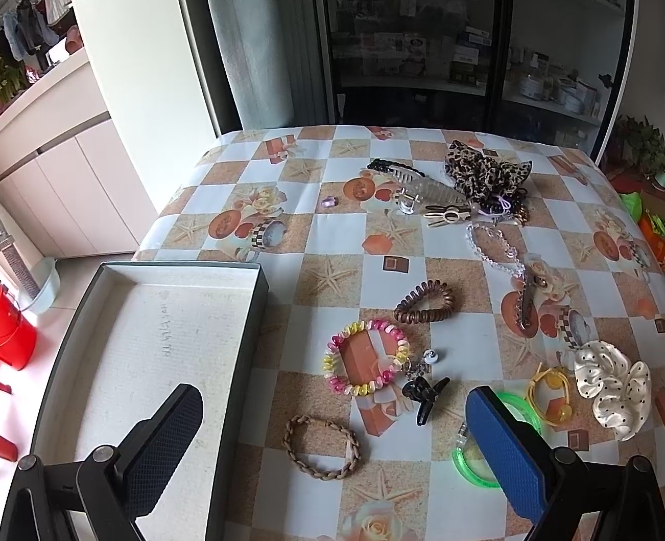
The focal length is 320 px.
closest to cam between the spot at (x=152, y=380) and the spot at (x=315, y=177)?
The spot at (x=152, y=380)
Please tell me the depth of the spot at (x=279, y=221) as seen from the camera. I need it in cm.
37.5 centimeters
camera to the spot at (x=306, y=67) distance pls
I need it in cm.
59.2 centimeters
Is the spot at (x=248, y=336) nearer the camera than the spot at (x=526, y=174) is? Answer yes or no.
Yes
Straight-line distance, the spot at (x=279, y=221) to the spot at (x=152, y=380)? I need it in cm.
23.0 centimeters
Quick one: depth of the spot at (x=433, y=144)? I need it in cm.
47.8 centimeters
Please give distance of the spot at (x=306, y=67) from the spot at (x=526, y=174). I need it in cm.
51.1 centimeters
